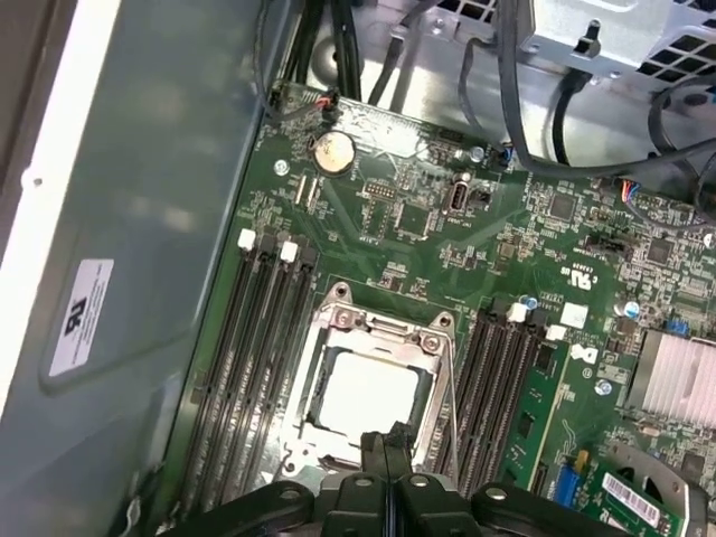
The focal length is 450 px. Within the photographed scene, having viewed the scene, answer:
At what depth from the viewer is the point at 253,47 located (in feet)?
0.611

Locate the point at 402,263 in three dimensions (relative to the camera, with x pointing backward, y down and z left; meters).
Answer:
(-0.230, -0.006, -0.024)

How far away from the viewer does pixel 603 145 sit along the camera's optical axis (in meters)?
0.248

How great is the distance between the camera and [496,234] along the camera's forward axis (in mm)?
233

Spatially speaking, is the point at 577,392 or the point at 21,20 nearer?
the point at 21,20

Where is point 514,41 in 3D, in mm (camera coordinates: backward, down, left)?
(-161, -85, -58)

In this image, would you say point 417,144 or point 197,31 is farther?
point 417,144

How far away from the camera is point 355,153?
22.5cm

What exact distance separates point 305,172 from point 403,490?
0.538 feet

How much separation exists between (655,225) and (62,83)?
265 millimetres

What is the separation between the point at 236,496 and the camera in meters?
0.225

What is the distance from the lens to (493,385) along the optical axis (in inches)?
9.07

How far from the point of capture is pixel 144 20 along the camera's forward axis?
94mm

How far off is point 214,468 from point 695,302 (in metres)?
0.270

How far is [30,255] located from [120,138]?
4.1 centimetres

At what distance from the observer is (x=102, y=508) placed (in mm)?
174

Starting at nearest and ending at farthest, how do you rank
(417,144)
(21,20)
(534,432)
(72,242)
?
(21,20), (72,242), (534,432), (417,144)

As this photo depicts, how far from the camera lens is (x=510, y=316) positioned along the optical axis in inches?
8.52

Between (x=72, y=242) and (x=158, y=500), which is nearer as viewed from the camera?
(x=72, y=242)

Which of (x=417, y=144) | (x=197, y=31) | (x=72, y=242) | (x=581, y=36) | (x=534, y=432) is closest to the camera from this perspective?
(x=72, y=242)

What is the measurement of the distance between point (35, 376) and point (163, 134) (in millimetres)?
71

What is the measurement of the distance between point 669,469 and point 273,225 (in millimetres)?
206

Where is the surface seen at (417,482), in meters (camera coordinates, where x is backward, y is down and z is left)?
(-0.110, 0.052, -0.015)
